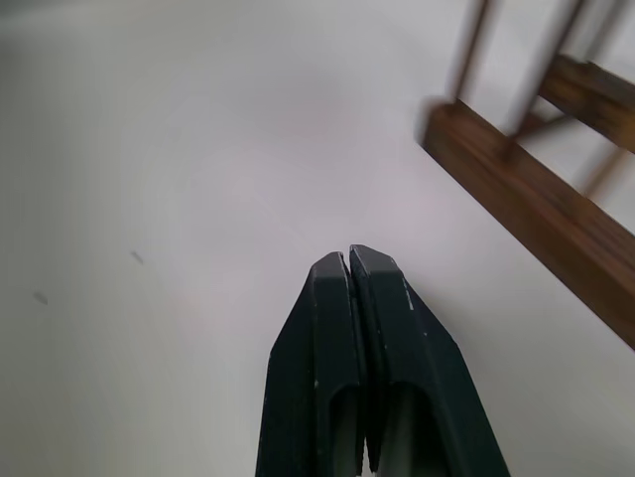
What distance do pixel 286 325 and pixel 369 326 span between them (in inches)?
0.59

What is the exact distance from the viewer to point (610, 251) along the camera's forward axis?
146mm

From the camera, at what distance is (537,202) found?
163 mm

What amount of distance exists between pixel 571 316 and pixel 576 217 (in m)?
0.04

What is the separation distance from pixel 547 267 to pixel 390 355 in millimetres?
139

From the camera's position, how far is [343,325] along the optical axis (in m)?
0.07

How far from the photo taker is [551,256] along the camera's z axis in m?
0.16

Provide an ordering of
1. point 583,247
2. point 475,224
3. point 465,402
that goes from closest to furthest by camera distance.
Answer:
point 465,402 < point 583,247 < point 475,224

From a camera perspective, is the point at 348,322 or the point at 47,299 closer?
the point at 348,322

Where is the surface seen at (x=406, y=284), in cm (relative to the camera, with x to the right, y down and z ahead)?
(1.8, 0.9, 7.4)

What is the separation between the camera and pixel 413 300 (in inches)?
2.79

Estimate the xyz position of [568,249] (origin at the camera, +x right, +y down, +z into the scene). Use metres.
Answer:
(0.101, 0.005, 0.154)

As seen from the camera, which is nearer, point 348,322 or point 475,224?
point 348,322

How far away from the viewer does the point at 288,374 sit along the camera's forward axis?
62mm

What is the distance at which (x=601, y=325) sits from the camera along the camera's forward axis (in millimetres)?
155

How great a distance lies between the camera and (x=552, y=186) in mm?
165

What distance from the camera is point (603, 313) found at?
15.0 cm

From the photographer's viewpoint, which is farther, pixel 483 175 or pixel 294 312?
pixel 483 175

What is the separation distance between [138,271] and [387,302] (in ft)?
0.47

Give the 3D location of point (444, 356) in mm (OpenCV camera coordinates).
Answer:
(21, 19, 63)

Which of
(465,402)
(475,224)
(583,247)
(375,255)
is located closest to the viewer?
(465,402)

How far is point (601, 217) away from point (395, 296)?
0.13m
